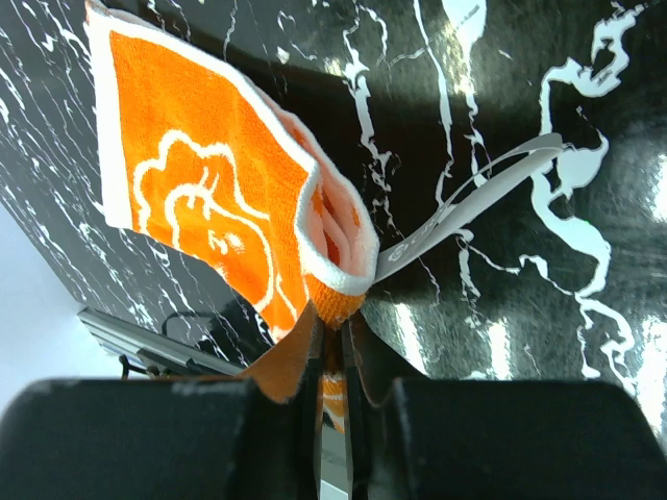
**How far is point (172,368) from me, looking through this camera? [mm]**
Around 525 mm

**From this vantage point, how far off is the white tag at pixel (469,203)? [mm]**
Around 163 mm

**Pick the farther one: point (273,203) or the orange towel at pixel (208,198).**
The orange towel at pixel (208,198)

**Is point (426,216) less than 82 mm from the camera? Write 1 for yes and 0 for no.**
0

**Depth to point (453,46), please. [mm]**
Around 135 mm

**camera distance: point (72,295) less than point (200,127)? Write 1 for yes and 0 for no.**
0

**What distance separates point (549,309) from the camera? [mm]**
Around 172 mm

